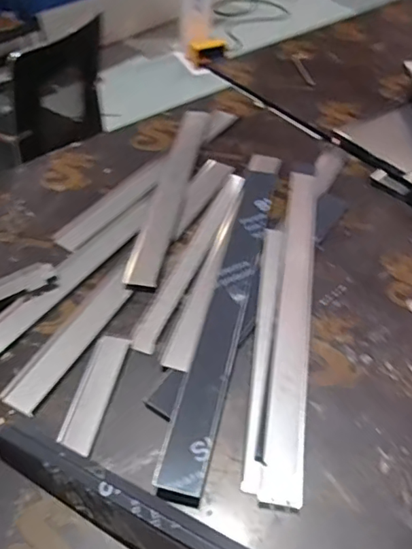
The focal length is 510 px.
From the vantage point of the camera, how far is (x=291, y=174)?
1.21 meters

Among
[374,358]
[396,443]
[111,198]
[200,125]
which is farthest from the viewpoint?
[200,125]

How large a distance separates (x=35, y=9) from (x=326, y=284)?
7.323ft

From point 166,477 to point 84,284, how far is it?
1.466 ft

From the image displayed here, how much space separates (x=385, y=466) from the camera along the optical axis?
2.626 feet

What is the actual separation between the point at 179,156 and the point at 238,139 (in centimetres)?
21.6

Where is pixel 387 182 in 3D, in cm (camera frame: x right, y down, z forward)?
(44.0, -22.2, 124.9)

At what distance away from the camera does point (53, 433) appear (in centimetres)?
83.8

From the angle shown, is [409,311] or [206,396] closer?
[206,396]

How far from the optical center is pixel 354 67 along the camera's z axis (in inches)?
63.94

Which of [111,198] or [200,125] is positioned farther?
[200,125]

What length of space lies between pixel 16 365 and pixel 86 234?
340 mm

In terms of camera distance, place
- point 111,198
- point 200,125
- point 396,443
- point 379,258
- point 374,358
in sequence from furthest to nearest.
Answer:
point 200,125 → point 111,198 → point 379,258 → point 374,358 → point 396,443

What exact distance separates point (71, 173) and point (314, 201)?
0.60m

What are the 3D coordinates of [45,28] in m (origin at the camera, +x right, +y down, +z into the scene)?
(-0.796, -1.219, 2.531)

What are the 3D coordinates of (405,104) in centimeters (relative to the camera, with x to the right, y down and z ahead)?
(58.2, -49.6, 150.6)

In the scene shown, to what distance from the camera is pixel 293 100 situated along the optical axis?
60.16 inches

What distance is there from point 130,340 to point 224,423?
9.52 inches

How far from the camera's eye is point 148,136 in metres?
1.41

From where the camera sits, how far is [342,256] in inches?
43.56

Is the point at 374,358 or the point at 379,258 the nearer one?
the point at 374,358

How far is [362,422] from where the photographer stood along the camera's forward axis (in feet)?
2.79

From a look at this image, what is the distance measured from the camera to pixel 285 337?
3.089 ft
